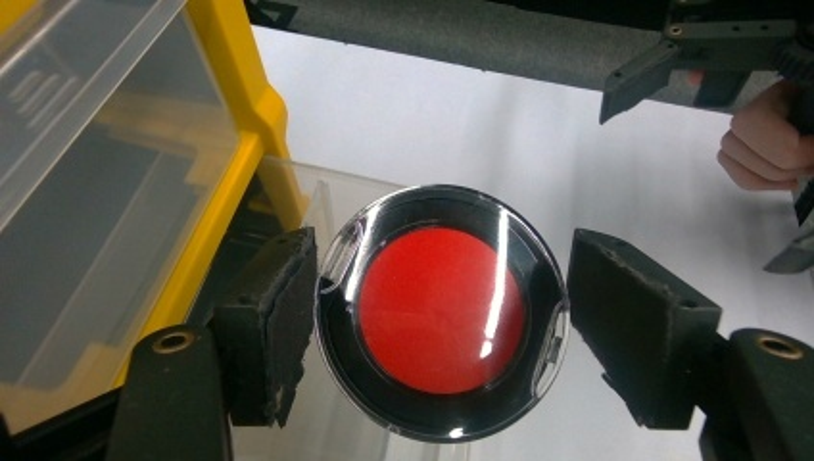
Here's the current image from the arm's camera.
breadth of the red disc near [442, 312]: 3.4 cm
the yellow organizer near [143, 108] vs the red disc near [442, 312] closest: The red disc
